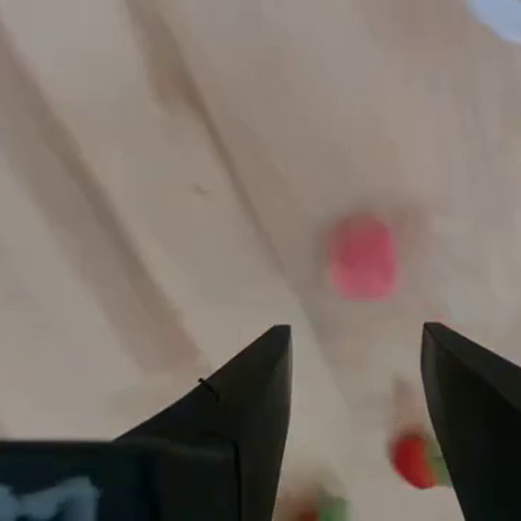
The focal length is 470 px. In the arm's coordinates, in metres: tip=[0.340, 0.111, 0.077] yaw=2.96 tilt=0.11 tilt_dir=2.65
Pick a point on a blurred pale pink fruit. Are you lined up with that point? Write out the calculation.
Blurred pale pink fruit: pixel (362, 256)
Spot straight below the gripper: (314, 229)
Offset right in the image ≈ 0.020 m
Offset up in the image ≈ -0.013 m
Image right, in the arm's axes = (cos(yaw), sin(yaw)) = (cos(2.96), sin(2.96)) = (-0.984, 0.181)
Image up, in the arm's axes = (-sin(yaw), cos(yaw)) = (-0.181, -0.984)
Move = offset right × image right + offset up × image up = 0.020 × (-0.984, 0.181) + (-0.013) × (-0.181, -0.984) = (-0.017, 0.016) m
Target = tip + move = (0.340, 0.111) + (-0.017, 0.016) = (0.323, 0.127) m
Length of the move = √((-0.017)² + 0.016²) = 0.023 m
Lined up (within 0.02 m)? 0.023 ≥ 0.02, so no
